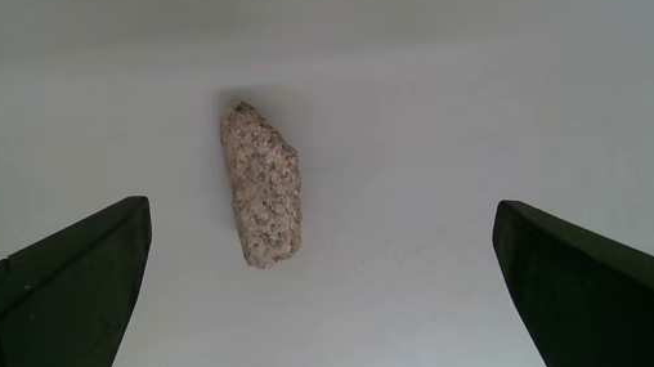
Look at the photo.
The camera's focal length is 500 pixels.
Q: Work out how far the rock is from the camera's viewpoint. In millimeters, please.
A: 209 mm
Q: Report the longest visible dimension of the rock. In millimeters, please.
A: 67 mm
